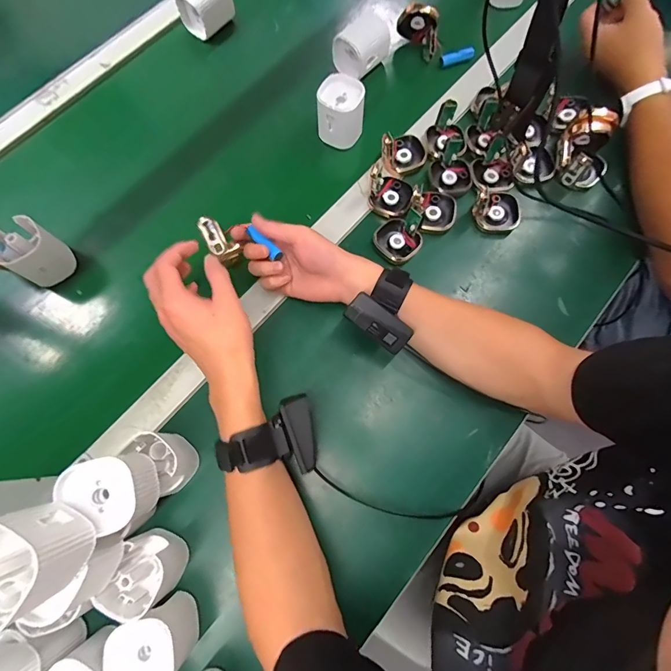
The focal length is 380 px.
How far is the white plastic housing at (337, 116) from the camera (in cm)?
50.1
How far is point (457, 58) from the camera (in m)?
0.543
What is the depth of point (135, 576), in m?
0.322
